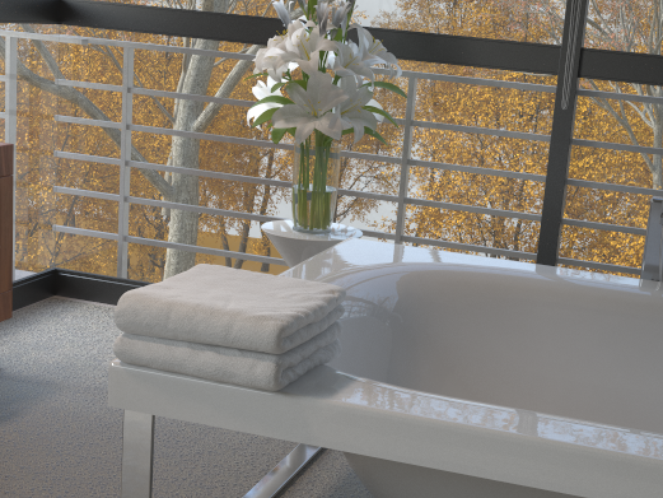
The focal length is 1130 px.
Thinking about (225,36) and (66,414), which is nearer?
(66,414)

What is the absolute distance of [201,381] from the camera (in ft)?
6.39

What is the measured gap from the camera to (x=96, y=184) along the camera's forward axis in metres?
36.8

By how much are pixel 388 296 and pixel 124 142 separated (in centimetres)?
613

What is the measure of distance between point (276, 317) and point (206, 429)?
127 centimetres

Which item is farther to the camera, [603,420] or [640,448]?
[603,420]

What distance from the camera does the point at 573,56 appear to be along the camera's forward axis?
3.49 metres

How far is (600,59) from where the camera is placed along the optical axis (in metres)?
3.48

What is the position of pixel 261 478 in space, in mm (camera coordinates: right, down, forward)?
(-171, 563, 2780)

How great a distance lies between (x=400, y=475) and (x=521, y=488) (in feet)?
0.81

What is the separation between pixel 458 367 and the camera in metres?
2.86

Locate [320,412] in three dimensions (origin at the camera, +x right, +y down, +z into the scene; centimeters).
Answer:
(-2, 27, 188)

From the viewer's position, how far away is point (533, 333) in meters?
2.87

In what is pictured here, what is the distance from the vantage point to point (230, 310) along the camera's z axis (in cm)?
190

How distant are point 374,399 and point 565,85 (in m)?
1.90

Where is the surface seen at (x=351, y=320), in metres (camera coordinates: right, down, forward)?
(0.05, 0.17, 2.67)

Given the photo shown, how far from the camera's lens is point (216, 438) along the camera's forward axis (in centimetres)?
301

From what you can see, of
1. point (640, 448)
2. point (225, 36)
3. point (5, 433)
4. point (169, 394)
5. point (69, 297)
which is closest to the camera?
point (640, 448)

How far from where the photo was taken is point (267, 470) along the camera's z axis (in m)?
2.83

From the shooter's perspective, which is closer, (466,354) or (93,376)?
(466,354)

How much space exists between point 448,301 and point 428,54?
1.08 m

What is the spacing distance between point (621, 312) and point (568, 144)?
0.87 meters

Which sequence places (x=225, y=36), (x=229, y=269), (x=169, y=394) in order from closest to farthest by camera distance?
(x=169, y=394), (x=229, y=269), (x=225, y=36)
